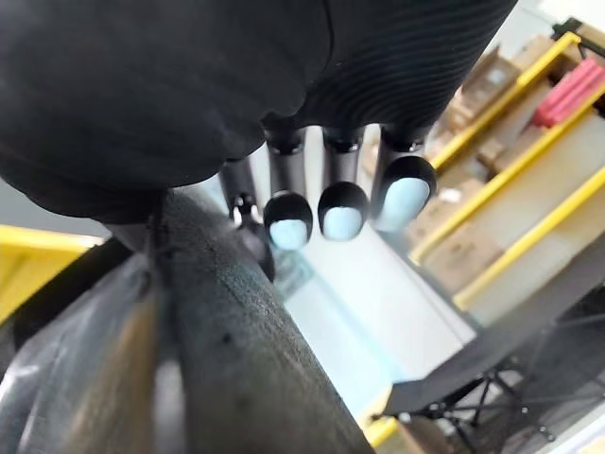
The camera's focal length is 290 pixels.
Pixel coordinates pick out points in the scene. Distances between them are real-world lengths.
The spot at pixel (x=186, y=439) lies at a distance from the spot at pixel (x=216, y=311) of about 0.02m.
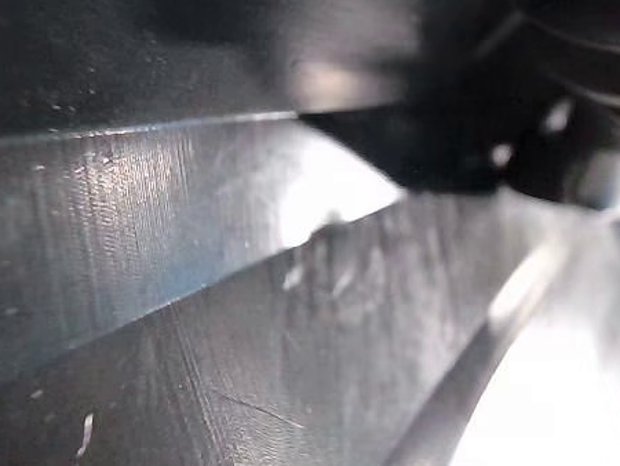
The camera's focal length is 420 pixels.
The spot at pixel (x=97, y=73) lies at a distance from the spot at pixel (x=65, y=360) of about 0.05m.
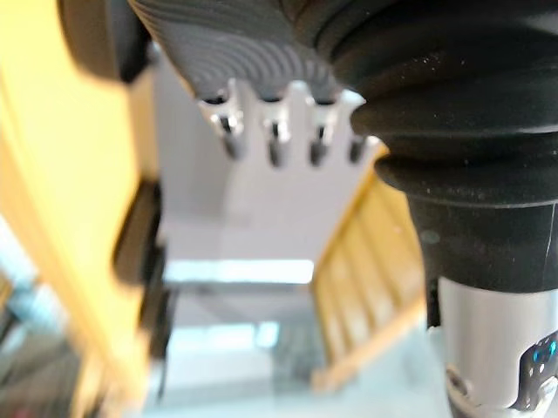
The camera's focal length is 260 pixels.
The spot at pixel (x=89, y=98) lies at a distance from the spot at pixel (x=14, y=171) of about 0.06m.
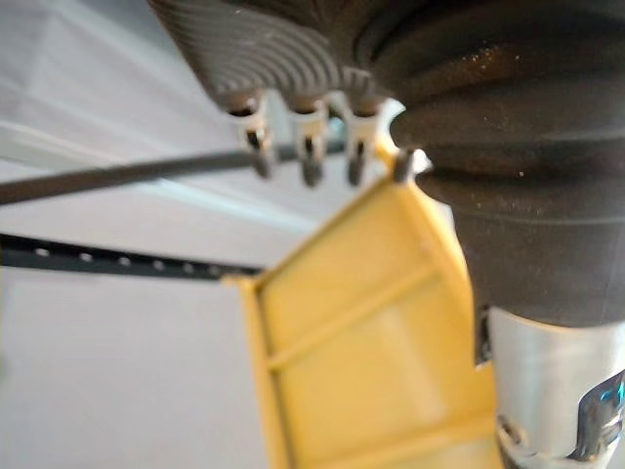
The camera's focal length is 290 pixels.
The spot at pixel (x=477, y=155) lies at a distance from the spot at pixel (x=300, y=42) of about 0.05m.
